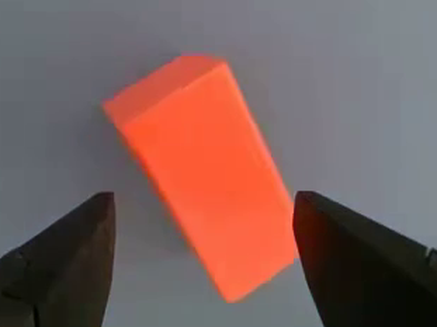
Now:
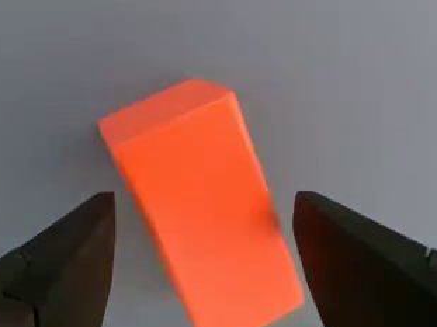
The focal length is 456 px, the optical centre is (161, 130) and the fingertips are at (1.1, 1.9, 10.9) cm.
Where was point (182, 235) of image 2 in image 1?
[193, 201]
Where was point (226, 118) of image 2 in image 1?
[223, 89]
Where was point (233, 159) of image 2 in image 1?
[234, 129]
